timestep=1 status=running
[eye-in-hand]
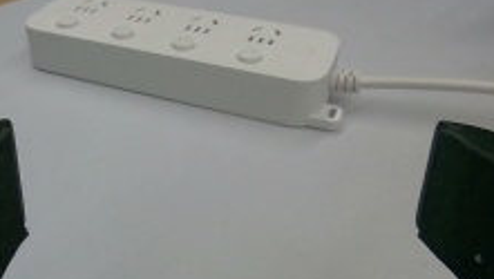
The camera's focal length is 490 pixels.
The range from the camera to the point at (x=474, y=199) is 91 mm.
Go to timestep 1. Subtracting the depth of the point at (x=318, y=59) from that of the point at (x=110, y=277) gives -99 mm.
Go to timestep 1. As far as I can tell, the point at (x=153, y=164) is 254 mm from the camera.
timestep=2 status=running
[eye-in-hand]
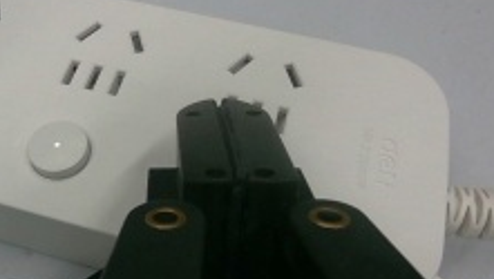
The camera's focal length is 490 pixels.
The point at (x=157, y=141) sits 115 mm from the camera.
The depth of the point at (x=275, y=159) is 87 mm.
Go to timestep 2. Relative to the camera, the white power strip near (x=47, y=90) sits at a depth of 119 mm.
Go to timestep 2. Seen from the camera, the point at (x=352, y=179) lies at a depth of 114 mm.
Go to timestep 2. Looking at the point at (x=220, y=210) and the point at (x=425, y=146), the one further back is the point at (x=425, y=146).
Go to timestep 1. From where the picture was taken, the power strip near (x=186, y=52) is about 291 mm away.
